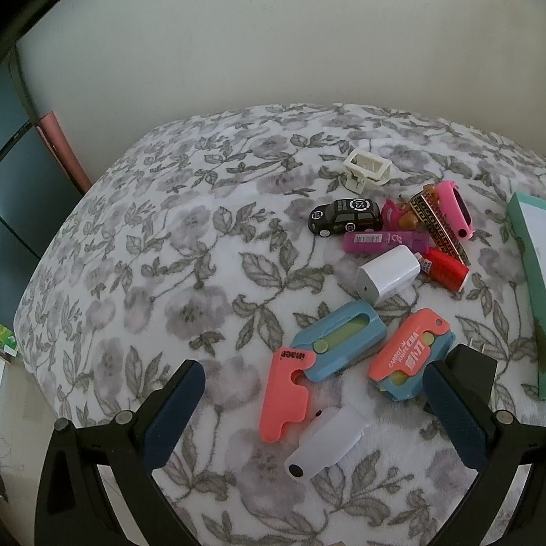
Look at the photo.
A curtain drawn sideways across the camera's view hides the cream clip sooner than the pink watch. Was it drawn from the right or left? Left.
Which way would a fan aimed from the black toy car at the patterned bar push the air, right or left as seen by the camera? Right.
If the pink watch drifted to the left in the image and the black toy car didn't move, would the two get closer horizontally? Yes.
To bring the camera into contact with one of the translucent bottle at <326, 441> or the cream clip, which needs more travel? The cream clip.
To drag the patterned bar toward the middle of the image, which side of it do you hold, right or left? Left.
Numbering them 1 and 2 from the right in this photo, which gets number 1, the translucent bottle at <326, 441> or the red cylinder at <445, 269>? The red cylinder.
